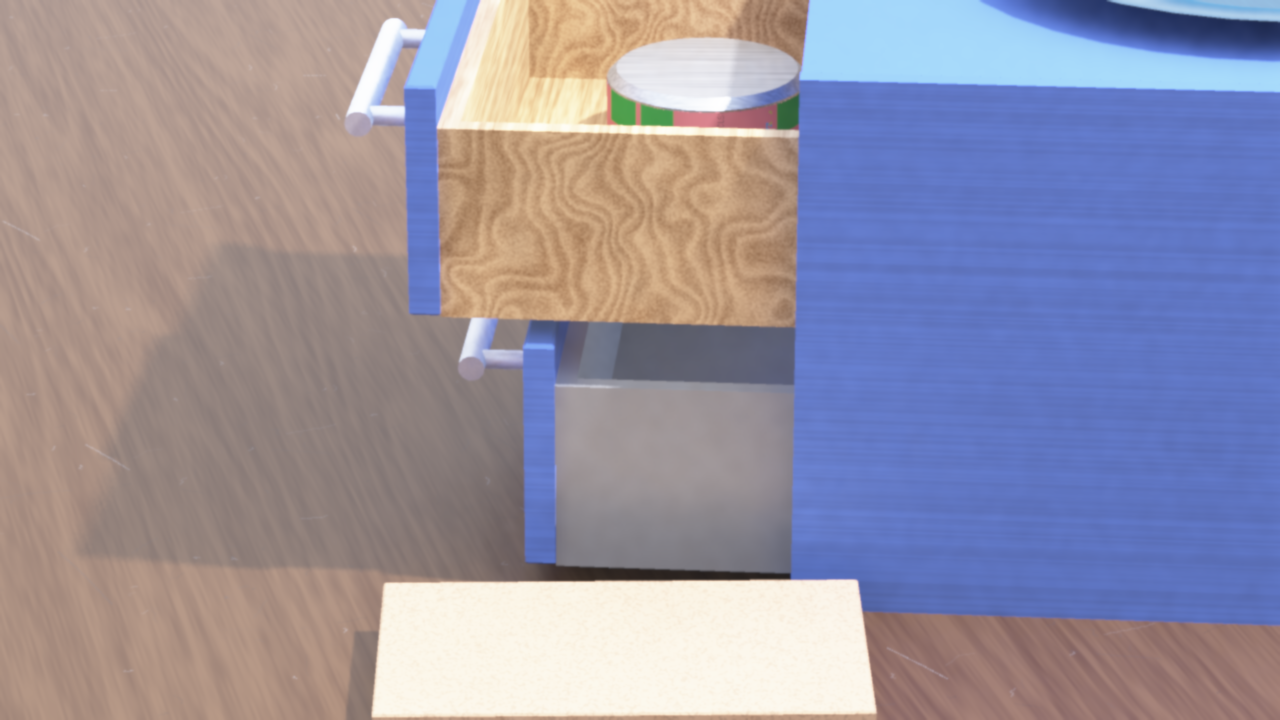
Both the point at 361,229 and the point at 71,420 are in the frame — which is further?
the point at 361,229

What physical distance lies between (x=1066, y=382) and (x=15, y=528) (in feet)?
1.430

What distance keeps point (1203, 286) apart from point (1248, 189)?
0.138 feet

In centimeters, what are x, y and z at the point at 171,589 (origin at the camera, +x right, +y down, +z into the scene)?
(-18.5, 9.1, 162.8)

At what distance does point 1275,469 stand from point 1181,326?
0.229ft

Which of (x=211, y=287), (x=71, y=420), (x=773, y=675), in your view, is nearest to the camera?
(x=773, y=675)

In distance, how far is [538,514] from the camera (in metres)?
1.619

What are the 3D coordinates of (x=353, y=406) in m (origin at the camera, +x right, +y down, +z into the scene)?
(-0.125, 0.020, 1.791)

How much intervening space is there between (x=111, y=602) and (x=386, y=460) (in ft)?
0.547

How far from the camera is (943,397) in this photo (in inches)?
61.90

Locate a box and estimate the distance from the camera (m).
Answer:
(623, 651), 1.533 m

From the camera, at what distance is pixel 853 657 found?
1.528 meters

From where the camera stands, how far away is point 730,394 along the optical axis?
159.4 centimetres

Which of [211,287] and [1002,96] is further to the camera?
[211,287]

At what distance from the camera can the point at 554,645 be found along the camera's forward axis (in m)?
1.537

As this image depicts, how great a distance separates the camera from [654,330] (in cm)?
183.9

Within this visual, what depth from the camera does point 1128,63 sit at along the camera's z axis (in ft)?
5.065

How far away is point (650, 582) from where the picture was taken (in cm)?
158.5
